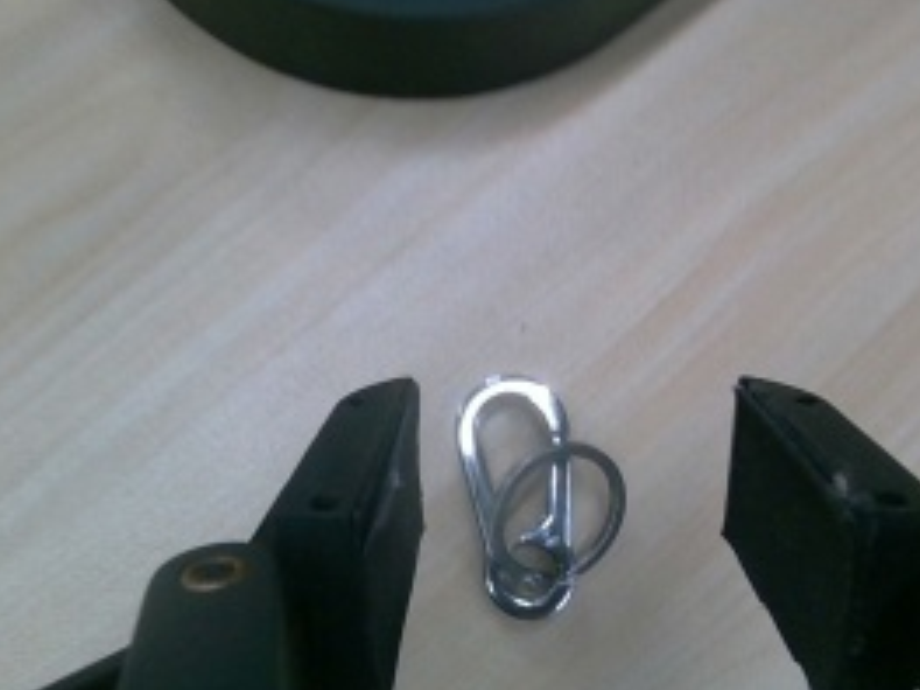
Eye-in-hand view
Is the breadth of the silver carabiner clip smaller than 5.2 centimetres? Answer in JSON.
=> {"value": true}
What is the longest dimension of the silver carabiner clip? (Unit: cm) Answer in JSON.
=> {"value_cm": 4.6}
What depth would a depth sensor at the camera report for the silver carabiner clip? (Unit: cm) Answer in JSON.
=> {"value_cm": 15.3}
